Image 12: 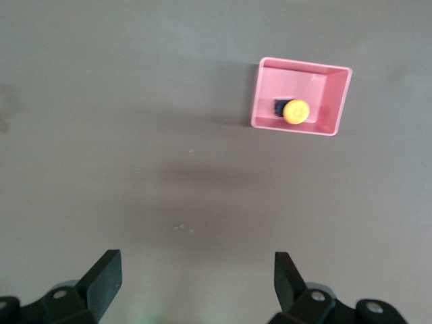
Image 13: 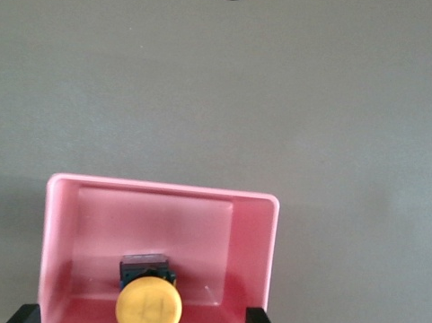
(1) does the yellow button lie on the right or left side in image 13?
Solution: left
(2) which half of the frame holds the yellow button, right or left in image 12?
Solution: right
